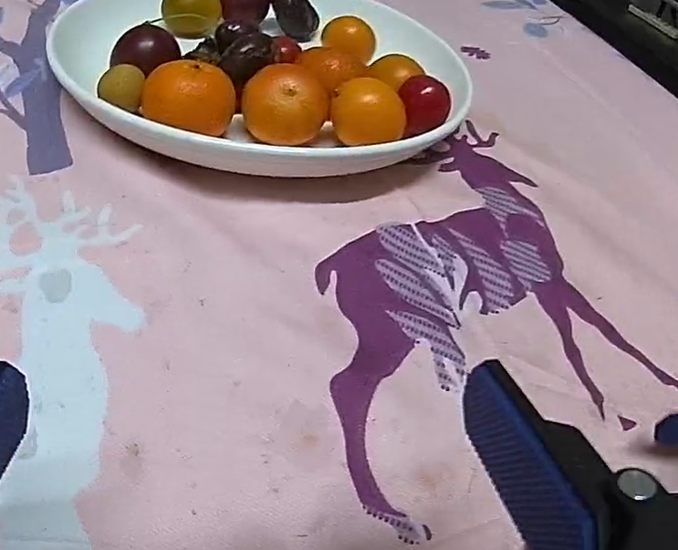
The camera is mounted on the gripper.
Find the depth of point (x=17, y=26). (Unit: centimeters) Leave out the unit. 32.1
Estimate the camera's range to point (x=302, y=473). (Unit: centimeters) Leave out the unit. 17.4
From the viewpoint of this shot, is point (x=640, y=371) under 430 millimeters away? Yes
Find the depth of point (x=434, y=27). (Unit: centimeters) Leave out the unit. 46.7
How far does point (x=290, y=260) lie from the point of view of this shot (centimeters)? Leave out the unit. 23.3
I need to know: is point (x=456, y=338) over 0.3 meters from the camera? No
